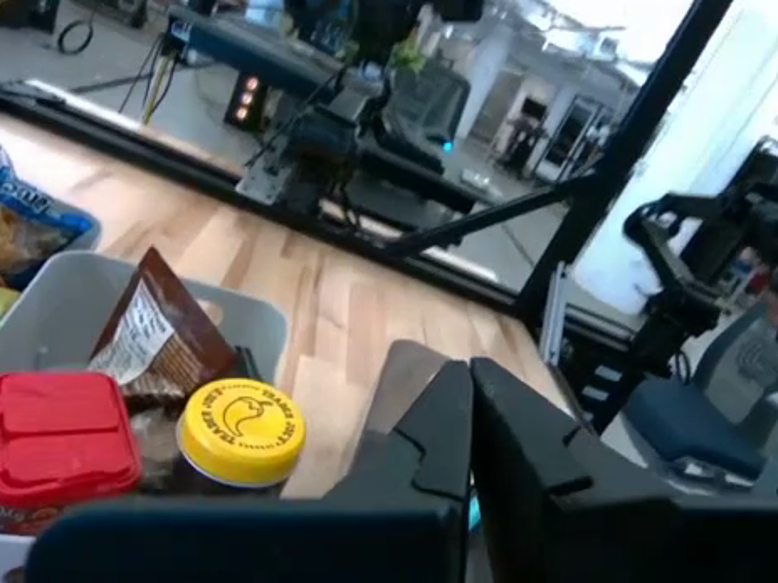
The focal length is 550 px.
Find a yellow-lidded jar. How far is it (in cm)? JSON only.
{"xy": [241, 430], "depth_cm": 20.3}
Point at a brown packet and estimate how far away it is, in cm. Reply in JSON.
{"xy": [152, 341], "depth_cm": 25.6}
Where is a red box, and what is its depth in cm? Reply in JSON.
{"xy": [52, 441], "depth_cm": 18.9}
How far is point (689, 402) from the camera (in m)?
1.833
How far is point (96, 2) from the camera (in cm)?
496.7
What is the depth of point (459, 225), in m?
0.741
